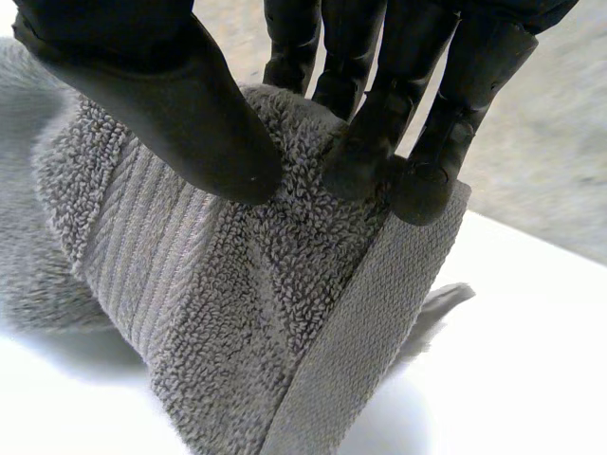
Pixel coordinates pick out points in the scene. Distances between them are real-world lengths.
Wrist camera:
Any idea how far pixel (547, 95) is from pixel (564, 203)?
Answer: Somewhere around 6in.
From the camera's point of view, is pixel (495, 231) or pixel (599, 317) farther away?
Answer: Pixel (495, 231) is deeper.
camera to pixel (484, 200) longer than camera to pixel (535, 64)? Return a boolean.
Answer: true
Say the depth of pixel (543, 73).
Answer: It's about 21in away.
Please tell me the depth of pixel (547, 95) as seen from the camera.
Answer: 21in, roughly.
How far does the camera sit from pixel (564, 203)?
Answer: Its depth is about 22in.
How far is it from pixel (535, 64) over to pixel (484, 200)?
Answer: Best guess: 8in.
